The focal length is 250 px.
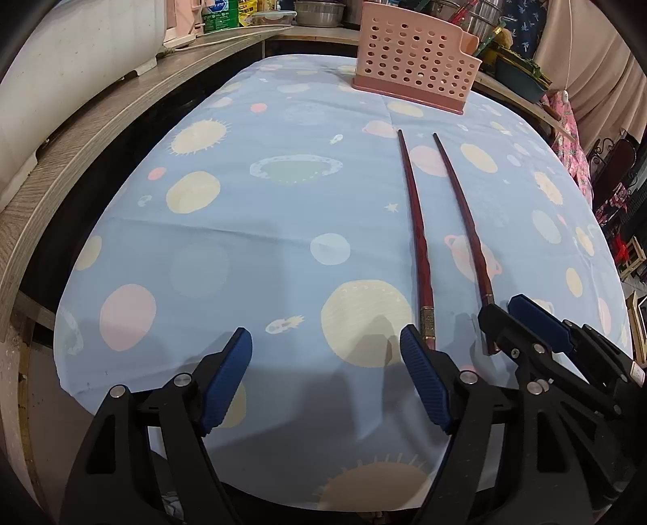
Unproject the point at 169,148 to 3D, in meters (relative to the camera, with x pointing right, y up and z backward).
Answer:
(-0.162, 0.119, -0.204)

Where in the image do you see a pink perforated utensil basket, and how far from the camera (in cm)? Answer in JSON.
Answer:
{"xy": [414, 61], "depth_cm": 24.6}

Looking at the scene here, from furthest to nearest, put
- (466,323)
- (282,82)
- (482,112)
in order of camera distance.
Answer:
(482,112)
(282,82)
(466,323)

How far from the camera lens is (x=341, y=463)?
0.093m

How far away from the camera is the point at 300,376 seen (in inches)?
4.54

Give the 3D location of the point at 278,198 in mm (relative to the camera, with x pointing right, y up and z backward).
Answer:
(-33, 46, -174)

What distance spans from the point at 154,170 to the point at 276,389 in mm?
219

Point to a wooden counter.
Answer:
[102, 121]

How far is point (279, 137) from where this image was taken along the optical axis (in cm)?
21.4

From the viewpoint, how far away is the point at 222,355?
0.290ft

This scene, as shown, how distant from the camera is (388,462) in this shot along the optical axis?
93 millimetres

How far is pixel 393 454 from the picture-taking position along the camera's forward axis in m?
0.095

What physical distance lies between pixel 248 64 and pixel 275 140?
416mm

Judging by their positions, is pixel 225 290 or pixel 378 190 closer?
pixel 225 290

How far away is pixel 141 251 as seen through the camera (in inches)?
5.62

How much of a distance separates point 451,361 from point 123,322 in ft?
0.590

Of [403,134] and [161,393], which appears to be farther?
[403,134]

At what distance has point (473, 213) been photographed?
0.603 feet

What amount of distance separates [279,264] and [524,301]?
165 mm
